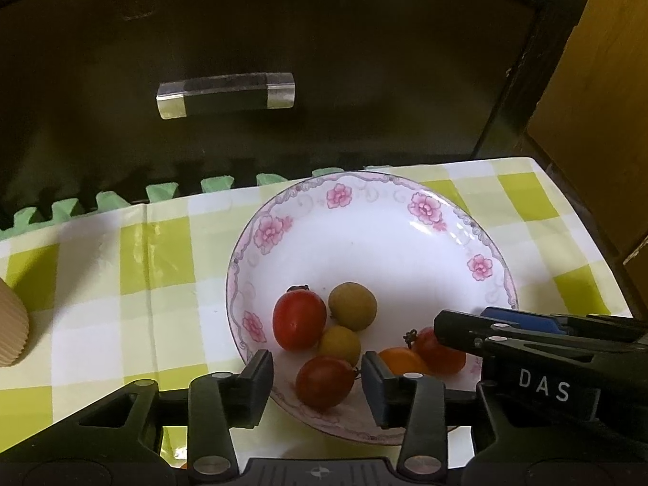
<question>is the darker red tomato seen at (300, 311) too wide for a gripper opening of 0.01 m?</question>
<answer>yep</answer>
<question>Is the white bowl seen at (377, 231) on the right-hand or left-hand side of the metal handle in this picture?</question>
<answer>right</answer>
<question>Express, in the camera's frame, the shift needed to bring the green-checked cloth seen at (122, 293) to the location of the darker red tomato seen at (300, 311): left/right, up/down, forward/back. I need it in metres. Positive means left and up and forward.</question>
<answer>[-0.12, -0.01, -0.02]</answer>
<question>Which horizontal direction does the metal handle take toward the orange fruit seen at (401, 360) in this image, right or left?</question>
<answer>right</answer>
